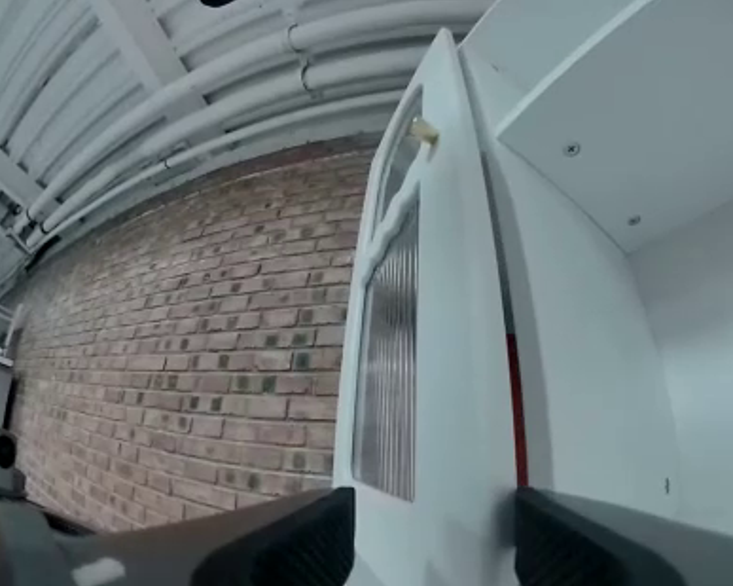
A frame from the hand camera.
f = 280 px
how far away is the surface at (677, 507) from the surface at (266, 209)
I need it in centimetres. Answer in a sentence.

The segment joining the surface at (266, 209) and the surface at (677, 507) has a length of 124.5 centimetres.

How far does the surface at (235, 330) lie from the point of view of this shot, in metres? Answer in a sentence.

The surface at (235, 330) has a depth from the camera of 0.808 metres.

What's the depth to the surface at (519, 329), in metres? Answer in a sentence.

The surface at (519, 329) is at a depth of 0.120 metres.

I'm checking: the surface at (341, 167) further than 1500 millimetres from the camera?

No

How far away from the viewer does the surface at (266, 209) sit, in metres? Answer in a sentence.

The surface at (266, 209) lies at roughly 1.064 metres from the camera.

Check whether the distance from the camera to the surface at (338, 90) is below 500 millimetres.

No

